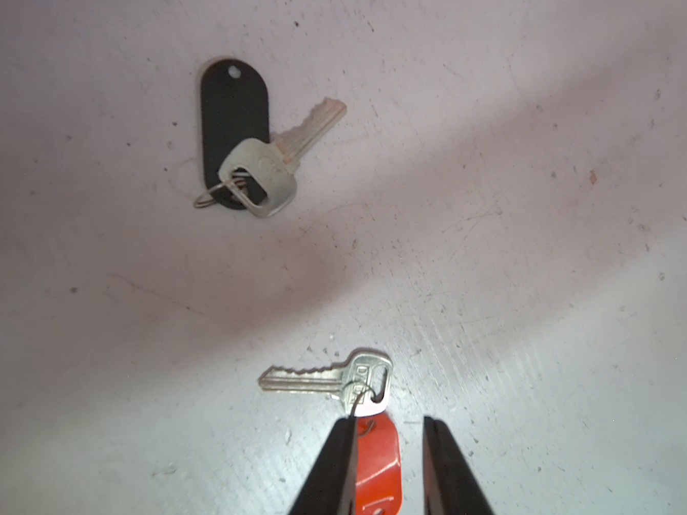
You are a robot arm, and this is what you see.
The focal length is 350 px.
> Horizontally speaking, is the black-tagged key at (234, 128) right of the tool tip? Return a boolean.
false
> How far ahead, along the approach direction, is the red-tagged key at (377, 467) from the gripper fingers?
around 3.0 cm
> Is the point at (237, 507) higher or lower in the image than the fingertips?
lower
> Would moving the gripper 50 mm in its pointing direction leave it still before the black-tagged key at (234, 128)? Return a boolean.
true
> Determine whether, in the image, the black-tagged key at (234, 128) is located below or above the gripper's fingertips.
above
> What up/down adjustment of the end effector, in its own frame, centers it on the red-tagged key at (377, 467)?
down by 5.9 cm
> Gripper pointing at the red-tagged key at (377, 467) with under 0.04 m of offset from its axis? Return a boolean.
false
